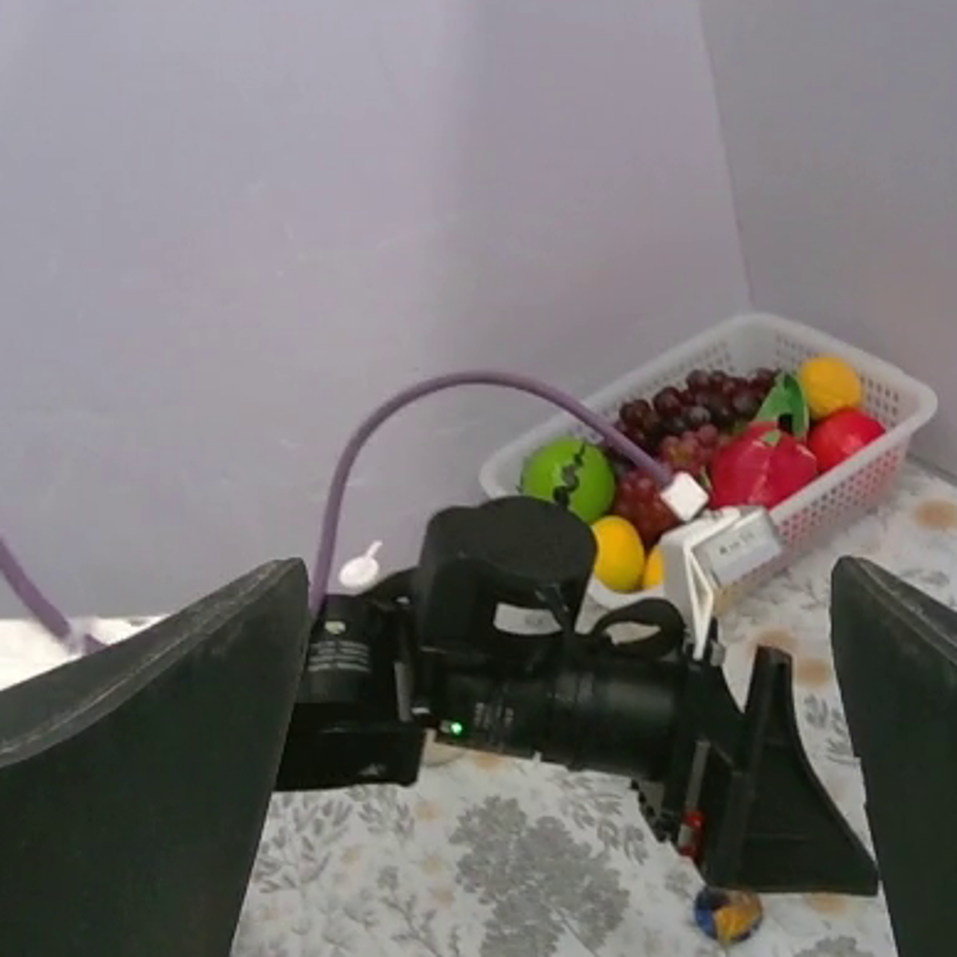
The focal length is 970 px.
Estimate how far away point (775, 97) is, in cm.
85.4
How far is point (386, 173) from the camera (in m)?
0.774
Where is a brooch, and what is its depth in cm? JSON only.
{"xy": [726, 916], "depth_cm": 62.0}
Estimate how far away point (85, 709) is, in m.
0.087
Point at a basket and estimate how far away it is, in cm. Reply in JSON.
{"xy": [874, 460], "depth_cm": 78.2}
